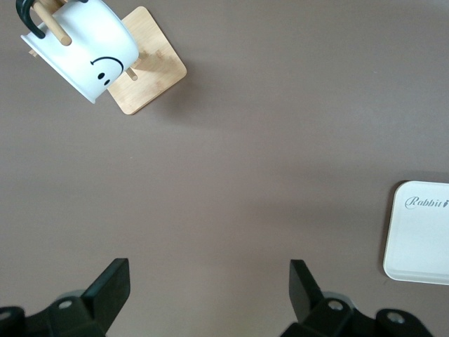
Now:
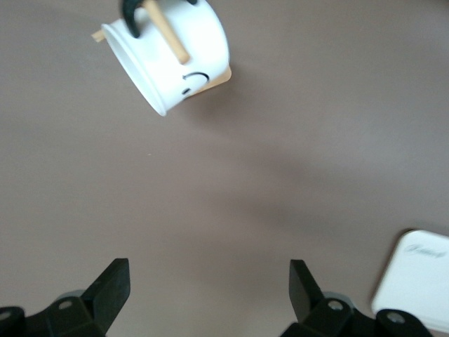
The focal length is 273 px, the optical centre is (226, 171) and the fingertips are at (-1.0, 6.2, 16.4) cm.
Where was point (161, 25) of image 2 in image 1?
[45, 19]
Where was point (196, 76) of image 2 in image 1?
[105, 61]
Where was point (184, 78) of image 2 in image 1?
[92, 64]
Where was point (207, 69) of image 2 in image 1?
[114, 54]
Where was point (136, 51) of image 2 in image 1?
[44, 49]
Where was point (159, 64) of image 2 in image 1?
[65, 56]
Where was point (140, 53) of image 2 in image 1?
[48, 51]
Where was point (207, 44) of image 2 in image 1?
[104, 32]
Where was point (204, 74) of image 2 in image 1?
[113, 58]
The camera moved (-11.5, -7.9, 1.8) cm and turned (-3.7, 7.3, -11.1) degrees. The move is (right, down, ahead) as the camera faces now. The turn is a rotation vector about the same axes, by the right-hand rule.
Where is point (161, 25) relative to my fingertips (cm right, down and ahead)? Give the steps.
Match in image 1: (45, 19)
Lens distortion: small
Corrected for the turn = (45, 19) rotated by (3.7, -7.3, 11.1) degrees = (21, -62)
Disparity in x = 21 - 161 = -140 px
Pixels from centre = 21 - 226 = -205 px
Depth = (focal length * move right - pixels from centre * move ahead) / disparity = (273 * (-11.5) - (-205) * 1.8) / (-140) = (-3139.5 - (-369)) / (-140) = -2770.5 / (-140) = 19.8 cm
Right of the camera = (x - centre x) * depth / focal length = (161 - 226) * 19.8 / 273 = -4.7 cm
Down from the camera = (y - centre y) * depth / focal length = (25 - 171) * 19.8 / 273 = -10.6 cm
Offset = (right, down, depth) - fingertips = (-4.7, -10.6, 19.8) - (-1.0, 6.2, 16.4) = (-3.7, -16.8, 3.4) cm
Is that point where the fingertips would close? no
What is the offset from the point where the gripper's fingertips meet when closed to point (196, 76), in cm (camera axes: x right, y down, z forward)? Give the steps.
Match in image 1: (105, 61)
Lens distortion: small
Corrected for the turn = (105, 61) rotated by (3.7, -7.3, 11.1) degrees = (84, 5)
Disparity in x = 84 - 196 = -112 px
Pixels from centre = 84 - 226 = -142 px
Depth = (focal length * move right - pixels from centre * move ahead) / disparity = (273 * (-11.5) - (-142) * 1.8) / (-112) = (-3139.5 - (-255.6)) / (-112) = -2883.9 / (-112) = 25.7 cm
Right of the camera = (x - centre x) * depth / focal length = (196 - 226) * 25.7 / 273 = -2.8 cm
Down from the camera = (y - centre y) * depth / focal length = (76 - 171) * 25.7 / 273 = -8.9 cm
Offset = (right, down, depth) - fingertips = (-2.8, -8.9, 25.7) - (-1.0, 6.2, 16.4) = (-1.8, -15.1, 9.3) cm
Is that point where the fingertips would close? no
